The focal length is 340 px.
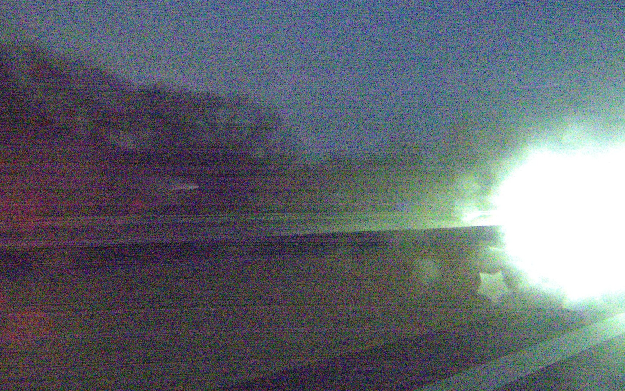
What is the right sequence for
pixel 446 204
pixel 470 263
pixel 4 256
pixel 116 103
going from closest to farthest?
1. pixel 4 256
2. pixel 470 263
3. pixel 116 103
4. pixel 446 204

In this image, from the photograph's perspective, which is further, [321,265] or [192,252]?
[192,252]

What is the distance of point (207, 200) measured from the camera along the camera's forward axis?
2694 cm

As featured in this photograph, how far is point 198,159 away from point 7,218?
38.5ft

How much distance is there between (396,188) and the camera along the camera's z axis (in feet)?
123

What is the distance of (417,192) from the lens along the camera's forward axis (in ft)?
128

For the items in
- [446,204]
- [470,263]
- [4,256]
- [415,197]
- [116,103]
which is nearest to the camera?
[4,256]

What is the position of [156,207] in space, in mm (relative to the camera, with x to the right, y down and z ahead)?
(-11466, 824, 25161)

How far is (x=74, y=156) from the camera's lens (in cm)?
2247

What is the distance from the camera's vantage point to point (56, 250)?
3.99 metres

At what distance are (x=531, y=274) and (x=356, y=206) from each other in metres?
29.1

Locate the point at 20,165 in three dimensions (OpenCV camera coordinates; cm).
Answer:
(-1818, -178, 2126)

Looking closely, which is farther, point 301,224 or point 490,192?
point 490,192

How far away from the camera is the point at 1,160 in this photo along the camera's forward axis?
20786mm

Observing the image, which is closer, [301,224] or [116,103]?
[301,224]

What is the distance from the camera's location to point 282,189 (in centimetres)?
3051

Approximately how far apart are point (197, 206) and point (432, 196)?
88.2ft

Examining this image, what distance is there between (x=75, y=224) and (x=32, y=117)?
13.9 m

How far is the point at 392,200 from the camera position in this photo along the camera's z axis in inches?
1460

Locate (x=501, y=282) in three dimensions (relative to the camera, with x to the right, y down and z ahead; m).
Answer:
(2.78, 1.22, 4.98)

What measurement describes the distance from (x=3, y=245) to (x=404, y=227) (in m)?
6.06

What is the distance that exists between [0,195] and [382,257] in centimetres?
2594

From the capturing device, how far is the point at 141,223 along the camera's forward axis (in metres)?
24.0
